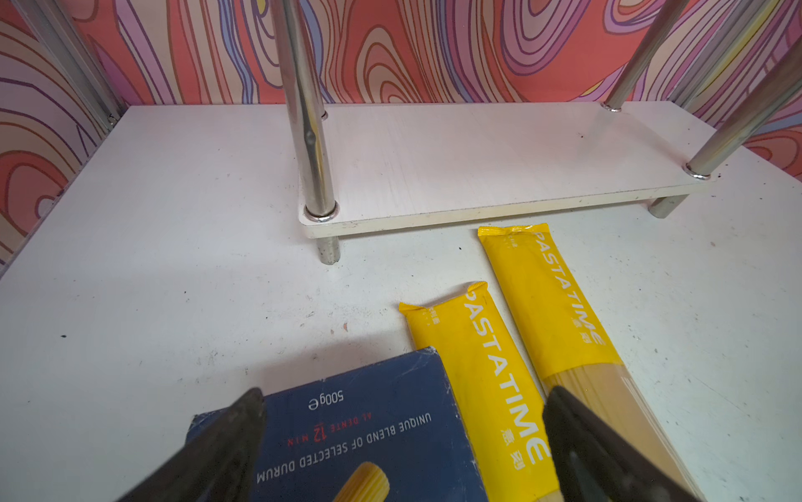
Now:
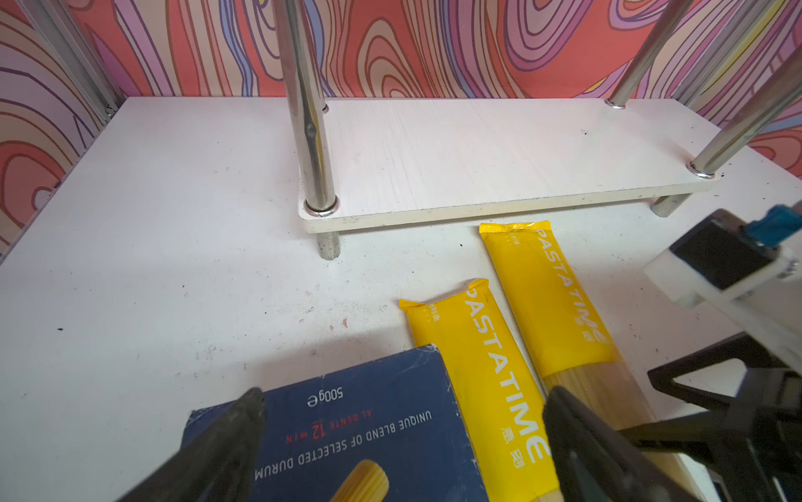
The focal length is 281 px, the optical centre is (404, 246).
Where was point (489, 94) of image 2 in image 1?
[486, 99]
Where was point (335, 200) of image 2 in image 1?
[334, 205]
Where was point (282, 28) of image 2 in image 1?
[282, 37]
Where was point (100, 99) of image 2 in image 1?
[102, 108]
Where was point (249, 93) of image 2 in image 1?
[250, 100]
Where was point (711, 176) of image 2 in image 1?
[707, 177]
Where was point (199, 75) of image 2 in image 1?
[199, 83]
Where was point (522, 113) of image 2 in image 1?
[519, 117]
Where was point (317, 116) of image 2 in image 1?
[316, 124]
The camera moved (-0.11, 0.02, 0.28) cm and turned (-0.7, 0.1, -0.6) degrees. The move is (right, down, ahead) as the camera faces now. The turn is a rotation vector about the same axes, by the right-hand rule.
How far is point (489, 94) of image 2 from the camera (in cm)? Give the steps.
Same point in image 1: (486, 99)
Lens distortion: small, but non-square pixels can throw off triangulation
Estimated depth ≈ 60.1 cm
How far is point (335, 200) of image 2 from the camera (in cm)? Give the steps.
Same point in image 1: (334, 205)
Lens distortion: small
With the camera's turn undone = (334, 205) rotated by (0.7, -0.1, 0.6) degrees = (334, 201)
Disparity in x = 334 - 335 = -1 px, too small to triangulate
Estimated depth ≈ 25.1 cm
